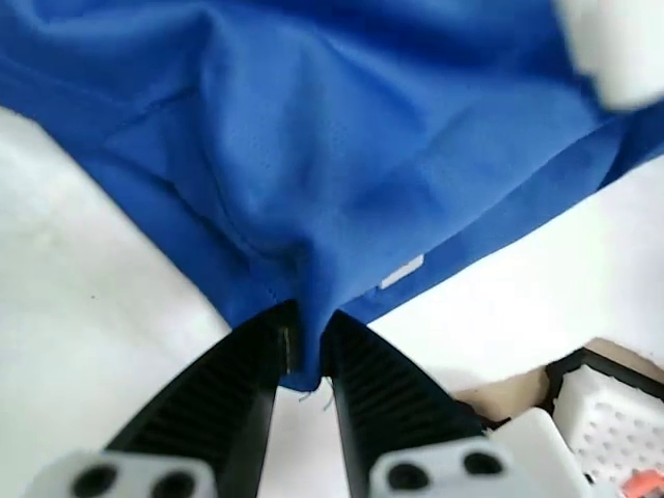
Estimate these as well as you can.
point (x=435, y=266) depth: 151 mm
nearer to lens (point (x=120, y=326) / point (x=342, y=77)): point (x=342, y=77)
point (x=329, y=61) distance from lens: 122 mm
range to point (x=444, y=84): 129 mm
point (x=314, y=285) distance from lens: 131 mm
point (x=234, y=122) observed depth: 123 mm
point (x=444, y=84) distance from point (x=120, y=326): 131 mm
